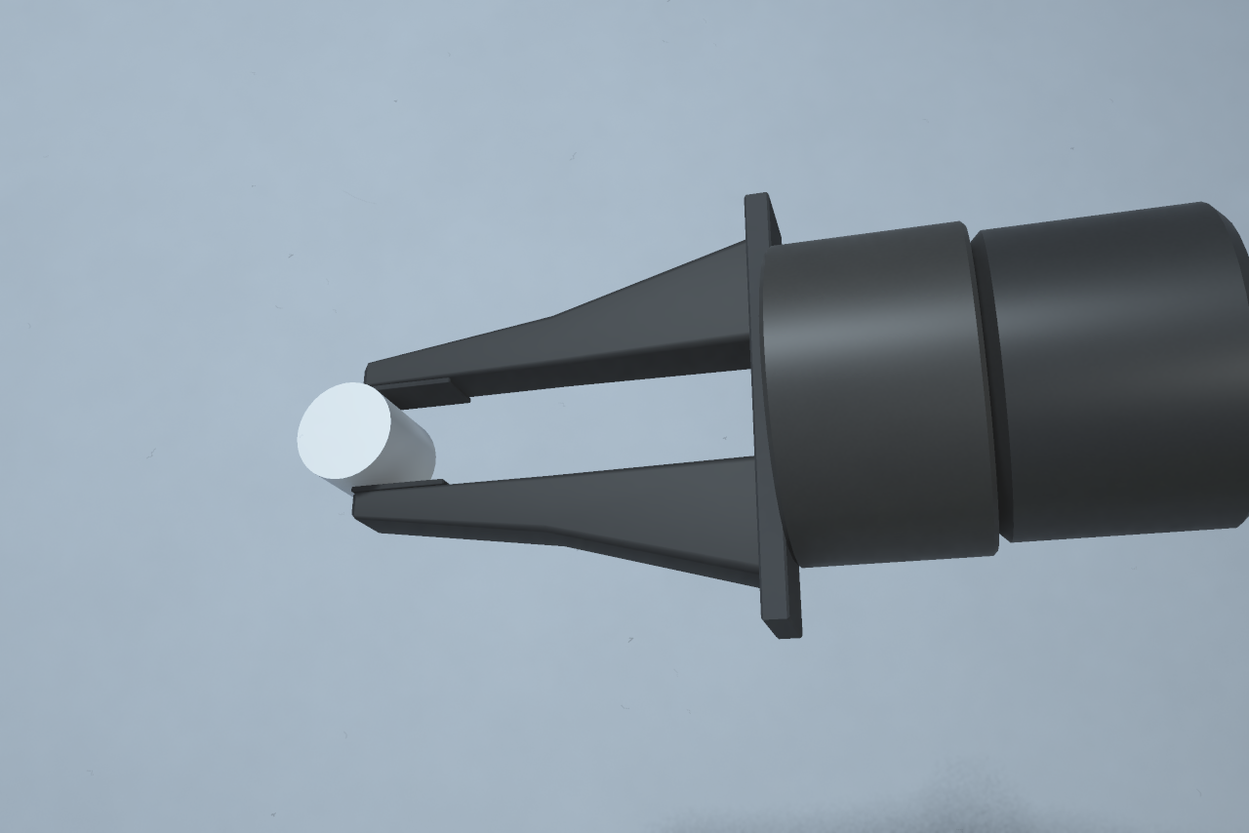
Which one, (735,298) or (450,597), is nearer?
(735,298)

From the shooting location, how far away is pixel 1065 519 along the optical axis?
238 millimetres

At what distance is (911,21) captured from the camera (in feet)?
2.26

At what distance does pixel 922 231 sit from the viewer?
0.25 m

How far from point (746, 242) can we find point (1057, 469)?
9.0 cm

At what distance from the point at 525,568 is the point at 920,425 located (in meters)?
0.35

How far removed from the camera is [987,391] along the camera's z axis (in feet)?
0.74

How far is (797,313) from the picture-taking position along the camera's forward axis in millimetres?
238

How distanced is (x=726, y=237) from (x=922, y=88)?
0.504 feet

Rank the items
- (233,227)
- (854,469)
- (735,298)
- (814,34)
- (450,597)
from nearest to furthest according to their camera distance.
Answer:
(854,469)
(735,298)
(450,597)
(233,227)
(814,34)

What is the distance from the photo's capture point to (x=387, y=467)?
28.6 cm

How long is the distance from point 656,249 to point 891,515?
400 millimetres

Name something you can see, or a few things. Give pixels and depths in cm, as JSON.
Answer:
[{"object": "cylinder", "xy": [363, 440], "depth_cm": 28.3}]

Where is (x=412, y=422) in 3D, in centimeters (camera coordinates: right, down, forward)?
(-5.4, 0.2, 29.9)

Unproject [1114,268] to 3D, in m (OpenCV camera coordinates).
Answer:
(0.095, -0.029, 0.227)

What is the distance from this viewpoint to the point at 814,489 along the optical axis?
23.7 cm

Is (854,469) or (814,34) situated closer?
(854,469)

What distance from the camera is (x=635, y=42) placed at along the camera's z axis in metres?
0.68
